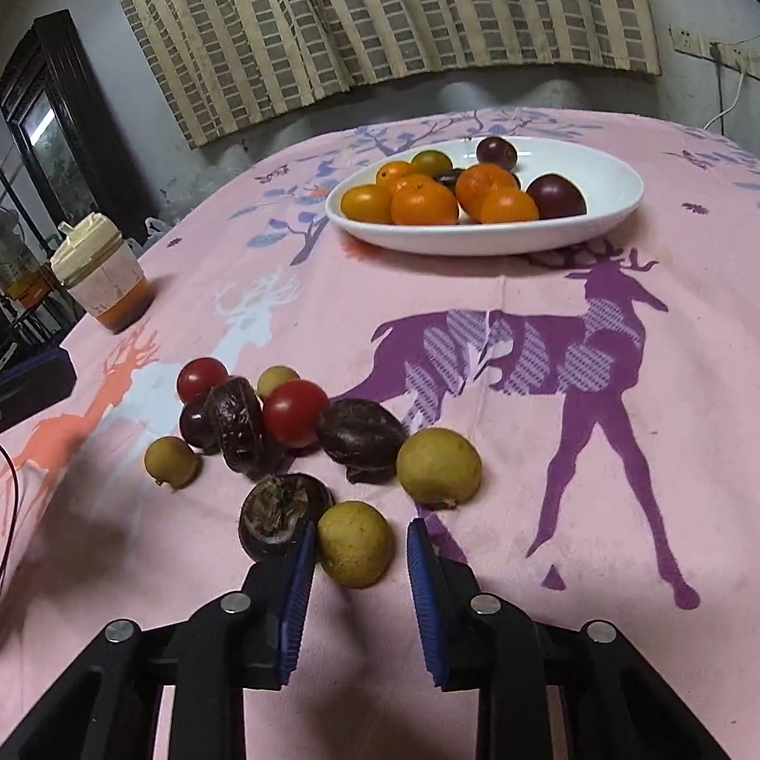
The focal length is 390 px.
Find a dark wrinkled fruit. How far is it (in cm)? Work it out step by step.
Pixel: (360, 435)
Edges: (335, 461), (392, 415)
Apparent span = √((392 - 335)² + (461 - 415)²) = 73 px
Real span ≈ 2.8 cm
Distance from the camera = focal length × real span / apparent span = 390 × 2.8 / 73 = 15.0 cm
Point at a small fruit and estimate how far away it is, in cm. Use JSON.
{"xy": [353, 533], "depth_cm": 11.9}
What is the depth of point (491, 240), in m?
0.182
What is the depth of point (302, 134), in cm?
94.8
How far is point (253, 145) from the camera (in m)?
1.018
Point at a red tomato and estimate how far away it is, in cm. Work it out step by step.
Pixel: (294, 407)
Edges: (282, 443), (304, 380)
Apparent span = √((304 - 282)² + (443 - 380)²) = 67 px
Real span ≈ 2.8 cm
Distance from the camera = focal length × real span / apparent span = 390 × 2.8 / 67 = 16.3 cm
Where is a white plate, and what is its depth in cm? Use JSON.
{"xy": [608, 183], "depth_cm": 21.9}
